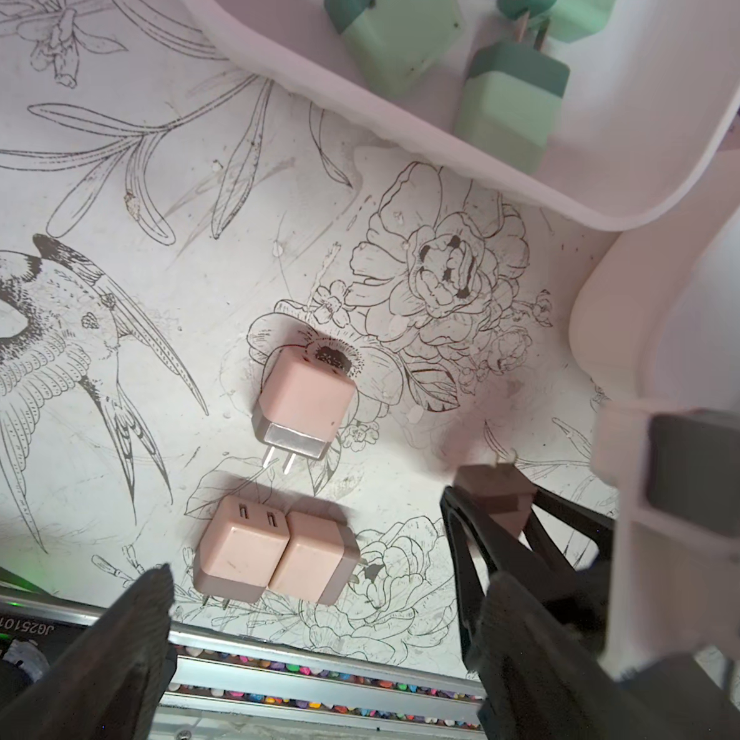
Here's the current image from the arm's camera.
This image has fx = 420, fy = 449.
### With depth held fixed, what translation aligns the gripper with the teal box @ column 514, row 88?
0.083 metres to the right; 0.104 metres up.

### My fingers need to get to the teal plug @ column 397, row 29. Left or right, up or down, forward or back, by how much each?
0.027 metres to the right; 0.123 metres up; 0.144 metres forward.

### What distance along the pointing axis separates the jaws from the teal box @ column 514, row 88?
0.156 metres.

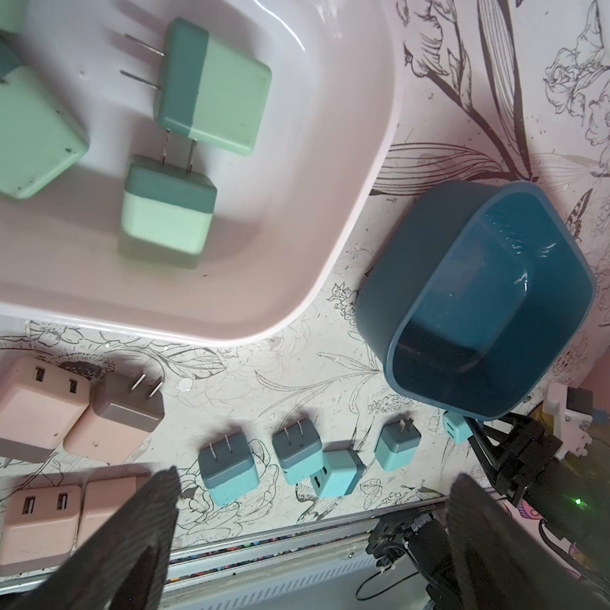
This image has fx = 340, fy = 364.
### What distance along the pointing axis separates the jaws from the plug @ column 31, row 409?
0.077 metres.

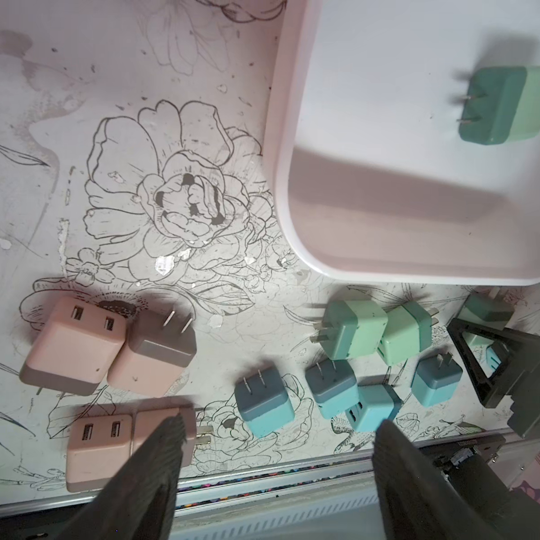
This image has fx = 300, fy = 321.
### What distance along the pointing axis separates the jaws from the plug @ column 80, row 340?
0.072 metres.

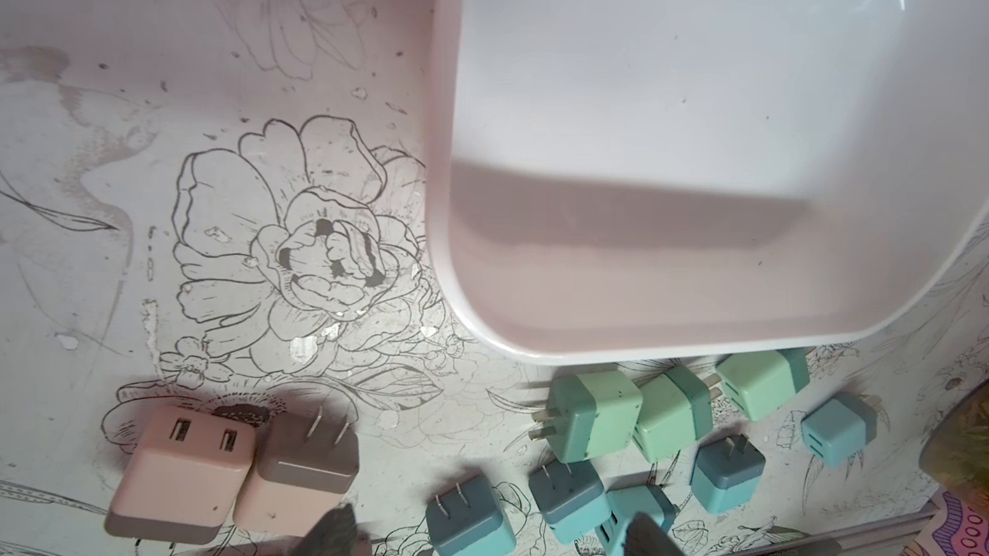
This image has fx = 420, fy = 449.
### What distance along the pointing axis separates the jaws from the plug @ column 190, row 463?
0.057 metres.

